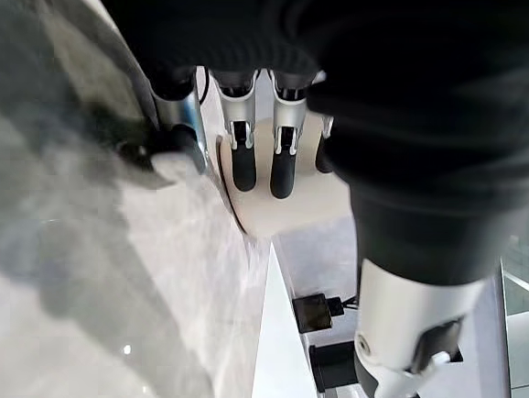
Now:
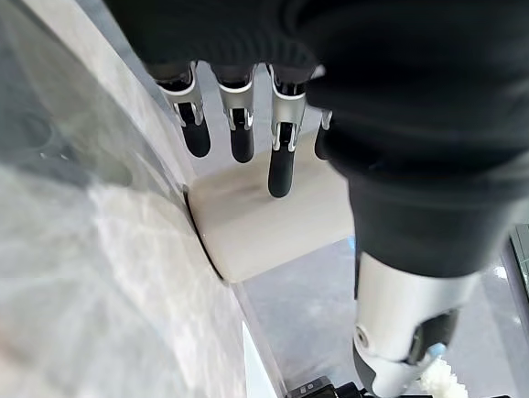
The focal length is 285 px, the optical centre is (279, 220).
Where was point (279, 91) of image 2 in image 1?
on the gripper
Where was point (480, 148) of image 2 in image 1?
on the gripper
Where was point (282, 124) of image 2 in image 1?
on the gripper
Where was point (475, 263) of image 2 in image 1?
on the gripper
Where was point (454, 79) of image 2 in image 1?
on the gripper
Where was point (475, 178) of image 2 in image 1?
on the gripper
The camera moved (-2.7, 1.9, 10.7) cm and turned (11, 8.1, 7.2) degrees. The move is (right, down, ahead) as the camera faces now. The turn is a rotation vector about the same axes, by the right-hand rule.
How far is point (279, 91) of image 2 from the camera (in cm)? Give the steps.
Match in image 1: it moves with the camera, so can't triangulate
Estimated depth ~ 11.8 cm
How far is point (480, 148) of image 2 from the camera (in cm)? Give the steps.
Match in image 1: it moves with the camera, so can't triangulate
Estimated depth ~ 4.9 cm
